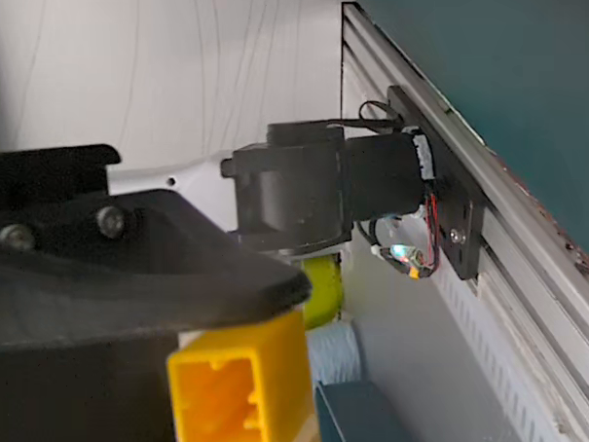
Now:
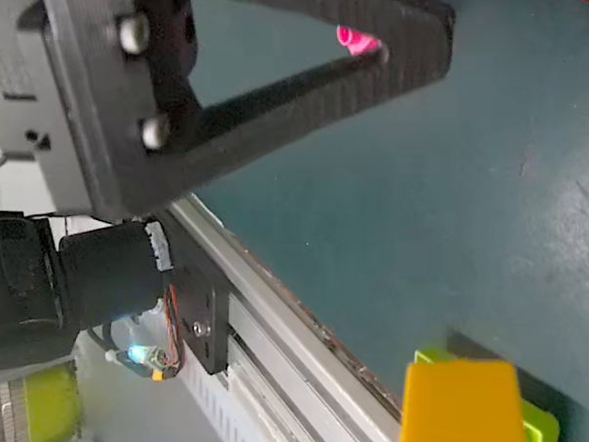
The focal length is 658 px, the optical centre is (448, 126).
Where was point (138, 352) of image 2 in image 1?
[399, 250]
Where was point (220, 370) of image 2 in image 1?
[471, 277]
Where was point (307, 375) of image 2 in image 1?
[557, 293]
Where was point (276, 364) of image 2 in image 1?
[525, 279]
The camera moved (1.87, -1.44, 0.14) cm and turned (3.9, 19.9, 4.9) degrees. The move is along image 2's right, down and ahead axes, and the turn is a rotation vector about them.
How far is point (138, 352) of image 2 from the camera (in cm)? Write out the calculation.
Match in image 1: (399, 250)
Lens distortion: small, but non-square pixels can throw off triangulation
Depth ~ 47.6 cm
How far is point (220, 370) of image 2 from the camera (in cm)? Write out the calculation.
Match in image 1: (471, 277)
Lens distortion: small, but non-square pixels can throw off triangulation
Depth ~ 42.5 cm
